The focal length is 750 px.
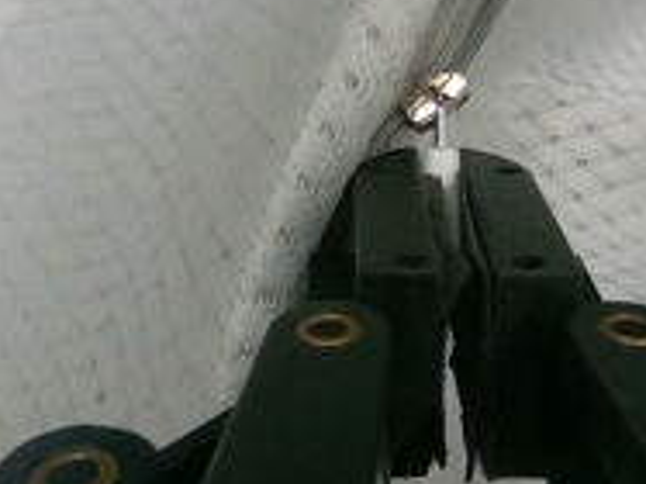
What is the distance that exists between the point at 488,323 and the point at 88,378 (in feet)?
0.25

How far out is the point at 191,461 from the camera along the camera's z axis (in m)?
0.07

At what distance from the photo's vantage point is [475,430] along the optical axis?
0.277 feet

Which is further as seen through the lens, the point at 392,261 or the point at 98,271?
the point at 98,271

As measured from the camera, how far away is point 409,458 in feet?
0.27

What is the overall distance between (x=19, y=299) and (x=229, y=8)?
0.07 metres

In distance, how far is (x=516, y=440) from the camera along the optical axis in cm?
8.0

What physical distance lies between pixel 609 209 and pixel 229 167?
79 mm

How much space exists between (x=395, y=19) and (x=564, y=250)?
44 mm

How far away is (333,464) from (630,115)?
0.443 feet

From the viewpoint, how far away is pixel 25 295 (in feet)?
0.43

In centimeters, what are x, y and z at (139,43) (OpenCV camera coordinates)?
(-3.6, -4.0, 15.5)

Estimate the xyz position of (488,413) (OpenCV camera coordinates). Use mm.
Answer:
(18, 19, 81)

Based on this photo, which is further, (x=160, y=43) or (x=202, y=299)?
(x=160, y=43)

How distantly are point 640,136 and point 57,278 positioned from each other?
0.12 meters

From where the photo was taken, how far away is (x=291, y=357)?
0.07m

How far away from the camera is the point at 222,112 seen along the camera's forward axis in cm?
14.9

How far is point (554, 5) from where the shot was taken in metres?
0.17

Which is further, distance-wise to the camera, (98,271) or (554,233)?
(98,271)

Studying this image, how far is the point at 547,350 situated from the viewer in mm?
78

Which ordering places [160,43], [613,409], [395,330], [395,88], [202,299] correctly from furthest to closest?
[160,43] > [202,299] > [395,88] > [395,330] > [613,409]

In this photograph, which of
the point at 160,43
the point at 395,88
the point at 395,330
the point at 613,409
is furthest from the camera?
the point at 160,43

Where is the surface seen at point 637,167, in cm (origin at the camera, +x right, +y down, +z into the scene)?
(6.9, -1.6, 15.9)
